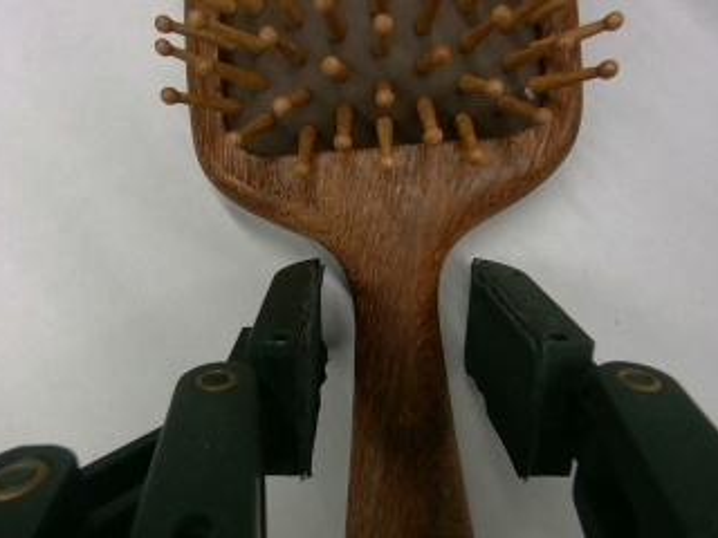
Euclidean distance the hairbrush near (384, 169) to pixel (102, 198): 76 mm
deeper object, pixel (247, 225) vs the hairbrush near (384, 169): pixel (247, 225)
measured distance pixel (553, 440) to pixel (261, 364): 44 mm
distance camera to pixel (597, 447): 65 mm
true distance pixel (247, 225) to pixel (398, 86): 51 mm
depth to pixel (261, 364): 69 mm
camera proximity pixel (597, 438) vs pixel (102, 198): pixel (597, 438)
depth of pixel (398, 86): 83 mm
